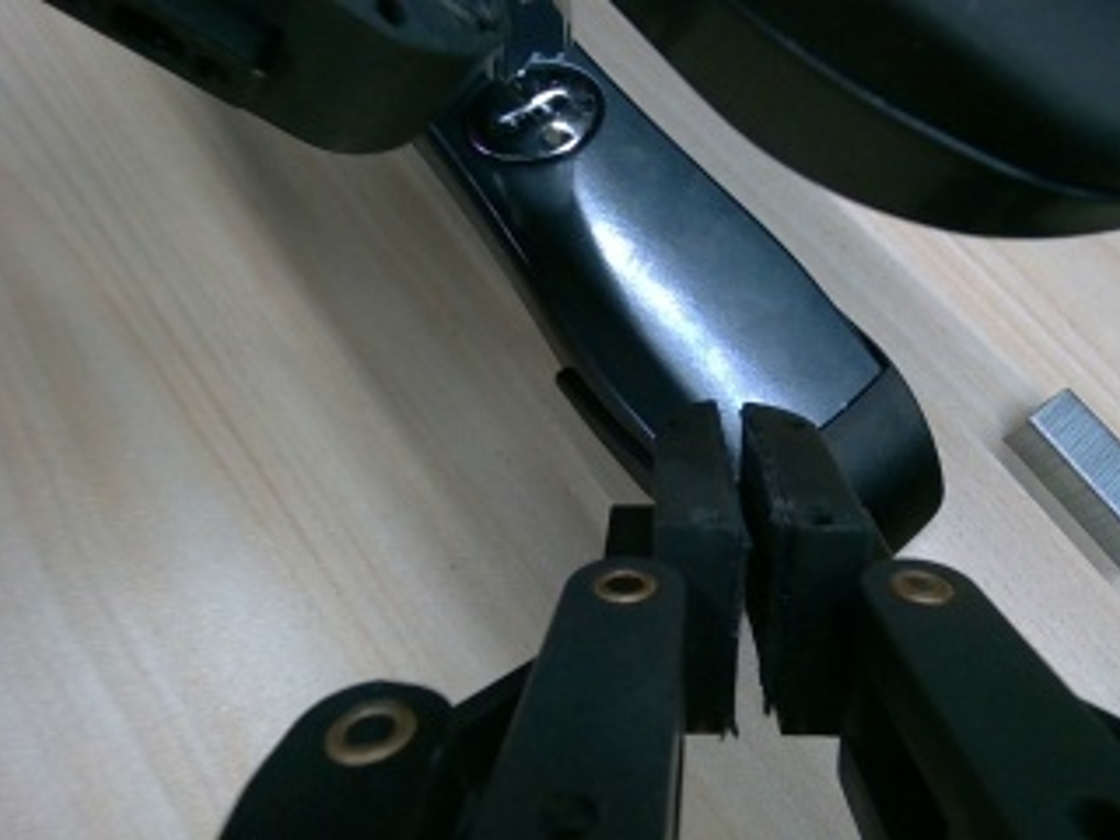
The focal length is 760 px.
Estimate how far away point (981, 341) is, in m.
0.161
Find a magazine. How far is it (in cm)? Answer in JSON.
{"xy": [694, 295], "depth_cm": 14.0}
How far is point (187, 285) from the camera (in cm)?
14.7
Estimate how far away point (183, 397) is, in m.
0.138
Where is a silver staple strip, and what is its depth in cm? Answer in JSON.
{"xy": [1100, 477], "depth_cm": 14.0}
